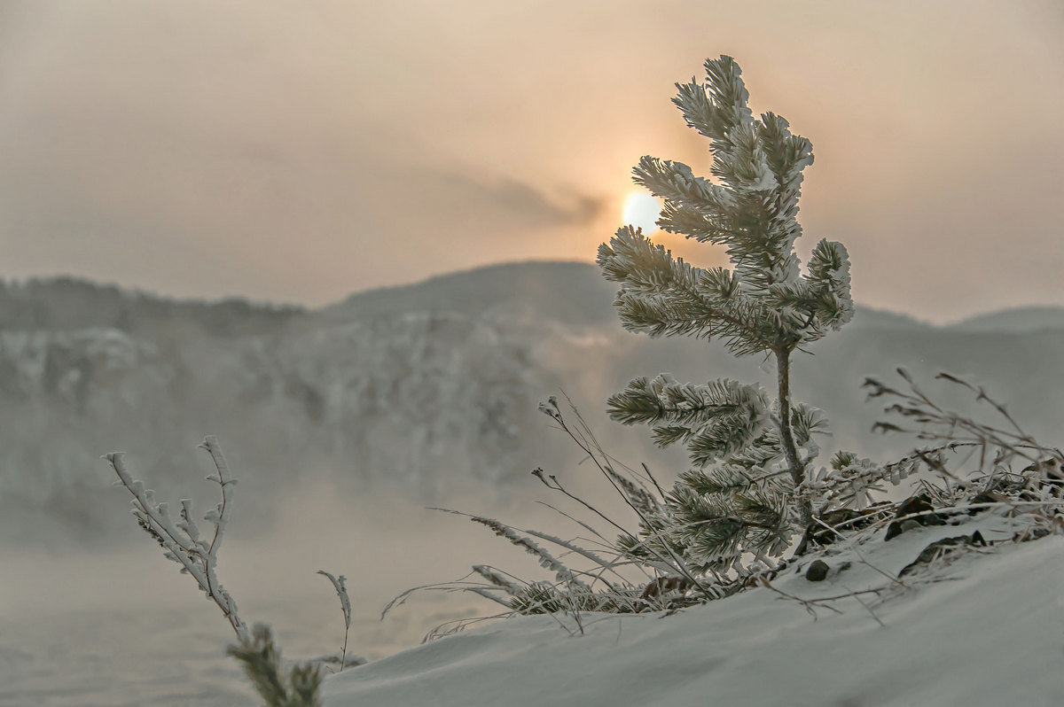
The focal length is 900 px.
* **object width the frost-covered pine sapling at (734, 315):** 11.8 inches
* **camera range to the frost-covered pine sapling at (734, 315):** 46.8 inches
* **the tree trunk breadth:** 0.6 inches
* **the frosted twig at (186, 528) physical width:** 4.1 inches
* **the frost-covered pine sapling at (734, 315) measured length:** 26.4 inches
* **distance the frosted twig at (186, 528) to the tree trunk at (787, 431):** 31.6 inches
* **est. length of the frosted twig at (186, 528):** 11.3 inches
